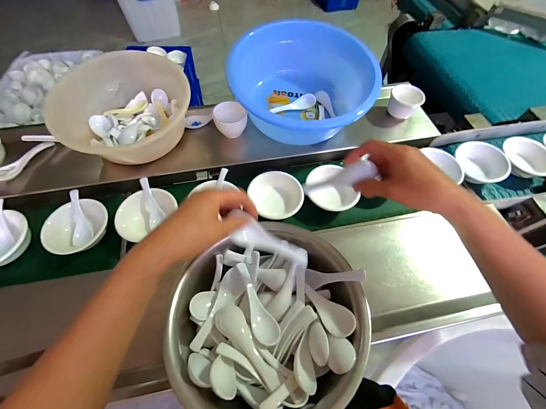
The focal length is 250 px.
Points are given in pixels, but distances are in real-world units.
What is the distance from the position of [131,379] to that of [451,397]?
3.906 ft

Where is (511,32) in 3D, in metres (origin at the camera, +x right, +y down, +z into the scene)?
(0.886, -0.643, 0.920)

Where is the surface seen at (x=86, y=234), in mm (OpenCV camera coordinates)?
(-368, 59, 488)

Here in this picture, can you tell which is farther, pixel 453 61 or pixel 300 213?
pixel 453 61

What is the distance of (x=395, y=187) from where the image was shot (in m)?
0.29

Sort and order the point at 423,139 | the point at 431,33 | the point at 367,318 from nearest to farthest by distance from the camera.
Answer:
the point at 367,318 < the point at 423,139 < the point at 431,33

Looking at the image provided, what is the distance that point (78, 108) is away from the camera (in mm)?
518

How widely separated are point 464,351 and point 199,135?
1.18 metres

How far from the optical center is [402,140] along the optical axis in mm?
672

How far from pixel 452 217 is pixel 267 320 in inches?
10.08

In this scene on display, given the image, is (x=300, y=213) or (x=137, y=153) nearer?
(x=137, y=153)

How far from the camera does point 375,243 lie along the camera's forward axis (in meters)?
0.47

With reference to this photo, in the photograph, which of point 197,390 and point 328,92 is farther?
point 328,92

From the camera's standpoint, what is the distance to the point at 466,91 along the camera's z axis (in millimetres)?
757

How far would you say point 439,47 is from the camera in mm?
868

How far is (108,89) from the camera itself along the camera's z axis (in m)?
0.56

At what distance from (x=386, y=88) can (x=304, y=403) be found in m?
0.66

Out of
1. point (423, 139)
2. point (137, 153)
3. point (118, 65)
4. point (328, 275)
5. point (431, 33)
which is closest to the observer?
point (328, 275)

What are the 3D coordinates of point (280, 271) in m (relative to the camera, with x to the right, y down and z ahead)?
(0.012, 0.100, 0.366)

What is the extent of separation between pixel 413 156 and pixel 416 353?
470 millimetres

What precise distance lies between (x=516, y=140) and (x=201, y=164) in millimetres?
767

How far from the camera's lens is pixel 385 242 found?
1.530ft

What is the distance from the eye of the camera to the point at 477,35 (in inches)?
35.07
